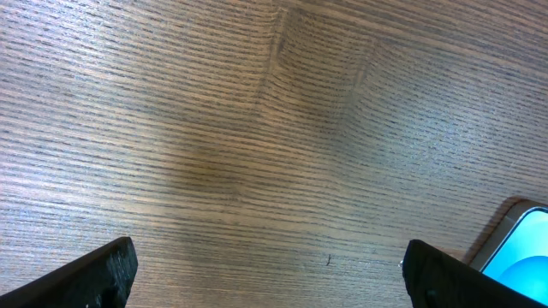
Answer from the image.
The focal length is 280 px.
**Question:** how far left right up down to get on the phone
(in millimetres)
**Answer:** 134 right and 50 down

**Question:** depth from camera for the phone
(in millimetres) Just the number.
**Answer:** 155

